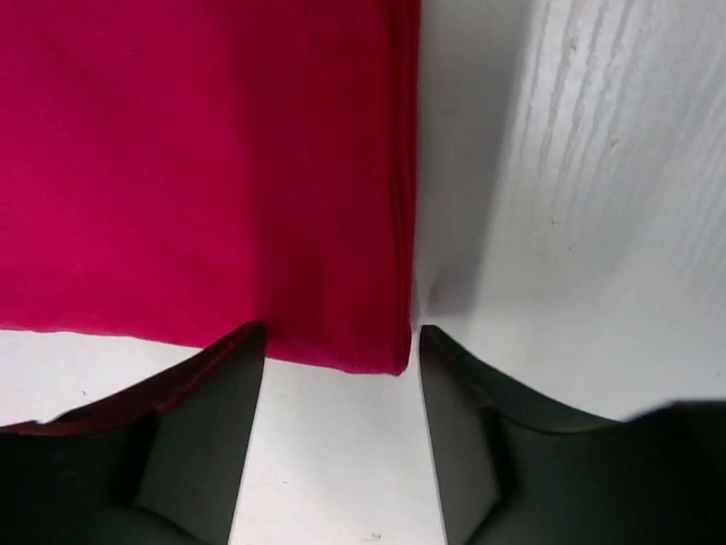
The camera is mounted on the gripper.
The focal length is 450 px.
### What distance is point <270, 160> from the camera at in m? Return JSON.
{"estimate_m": 0.12}

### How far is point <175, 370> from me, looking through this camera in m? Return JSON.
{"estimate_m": 0.10}

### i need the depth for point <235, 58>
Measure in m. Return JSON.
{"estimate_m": 0.10}

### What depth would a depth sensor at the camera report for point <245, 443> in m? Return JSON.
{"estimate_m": 0.13}

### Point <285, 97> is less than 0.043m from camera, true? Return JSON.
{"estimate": false}

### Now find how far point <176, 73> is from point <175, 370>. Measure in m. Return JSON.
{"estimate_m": 0.07}

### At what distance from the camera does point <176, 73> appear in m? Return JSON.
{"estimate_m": 0.11}

